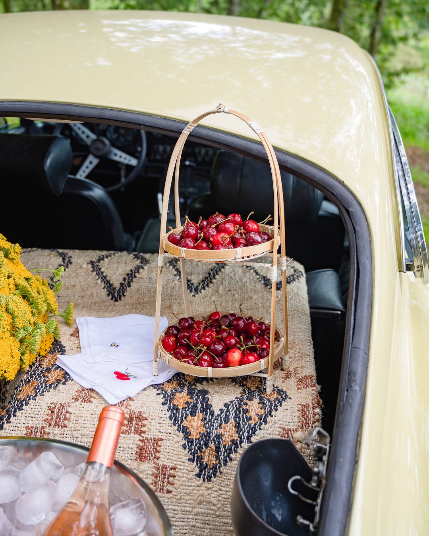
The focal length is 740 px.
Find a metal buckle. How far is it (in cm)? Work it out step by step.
Pixel: (315, 476)
Edges: (310, 529), (319, 427)
Size in pixels = sqrt((319 - 310)^2 + (529 - 427)^2) = 102 px
Actual size: about 12.1 cm
Distance = focal length * actual size / size in pixels = 740 * 12.1 / 102 = 87.8 cm
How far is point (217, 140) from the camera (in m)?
1.07
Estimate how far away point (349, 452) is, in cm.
82.9
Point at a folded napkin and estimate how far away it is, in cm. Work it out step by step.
Pixel: (116, 356)
Edges: (58, 364), (152, 350)
Size in pixels = sqrt((152 - 58)^2 + (364 - 350)^2) = 95 px
Actual size: about 15.6 cm
Distance = focal length * actual size / size in pixels = 740 * 15.6 / 95 = 121.5 cm
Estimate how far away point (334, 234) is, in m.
1.71
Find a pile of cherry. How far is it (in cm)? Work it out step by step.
Pixel: (218, 341)
Edges: (161, 341), (277, 340)
Size in pixels = sqrt((277 - 161)^2 + (341 - 340)^2) = 116 px
Actual size: about 18.1 cm
Distance = focal length * actual size / size in pixels = 740 * 18.1 / 116 = 115.5 cm
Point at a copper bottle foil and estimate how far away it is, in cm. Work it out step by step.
Pixel: (107, 436)
Edges: (99, 462), (114, 405)
Size in pixels = sqrt((114 - 99)^2 + (462 - 405)^2) = 59 px
Actual size: about 6.1 cm
Distance = focal length * actual size / size in pixels = 740 * 6.1 / 59 = 76.5 cm
